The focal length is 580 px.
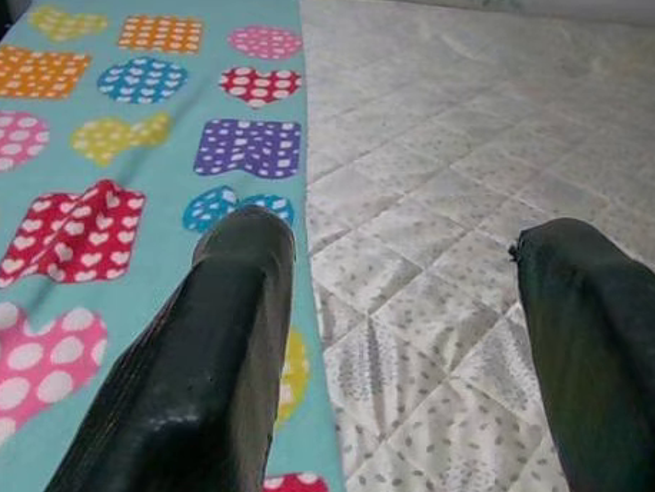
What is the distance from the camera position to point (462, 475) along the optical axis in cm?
46.3

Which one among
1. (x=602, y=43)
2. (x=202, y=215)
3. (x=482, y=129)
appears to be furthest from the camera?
(x=602, y=43)

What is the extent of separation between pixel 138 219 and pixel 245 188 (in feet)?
0.42

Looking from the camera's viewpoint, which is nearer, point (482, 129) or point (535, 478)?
point (535, 478)

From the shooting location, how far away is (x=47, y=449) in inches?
17.54

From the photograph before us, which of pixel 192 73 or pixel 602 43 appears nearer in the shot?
pixel 192 73

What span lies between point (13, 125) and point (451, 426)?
0.65m

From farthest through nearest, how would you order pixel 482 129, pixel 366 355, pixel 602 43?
1. pixel 602 43
2. pixel 482 129
3. pixel 366 355

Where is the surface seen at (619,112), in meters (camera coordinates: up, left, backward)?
(0.233, -0.511, -0.969)

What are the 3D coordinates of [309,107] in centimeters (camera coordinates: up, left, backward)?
(21.0, 2.6, -87.2)

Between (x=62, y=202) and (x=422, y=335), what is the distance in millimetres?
417

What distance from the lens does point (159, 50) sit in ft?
3.11

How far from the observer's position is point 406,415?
1.637ft

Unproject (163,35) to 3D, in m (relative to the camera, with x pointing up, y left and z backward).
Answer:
(0.364, 0.280, -0.993)

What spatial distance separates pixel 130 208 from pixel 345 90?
0.42 m

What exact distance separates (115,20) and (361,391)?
824 millimetres

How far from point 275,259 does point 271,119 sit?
2.529 feet

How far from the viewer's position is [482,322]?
1.911 feet

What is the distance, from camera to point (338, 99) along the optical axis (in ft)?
2.96

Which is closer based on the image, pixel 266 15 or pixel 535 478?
pixel 535 478

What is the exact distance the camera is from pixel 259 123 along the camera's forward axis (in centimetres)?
81.6

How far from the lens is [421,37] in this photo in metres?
1.13

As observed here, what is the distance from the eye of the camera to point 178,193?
68.2 centimetres
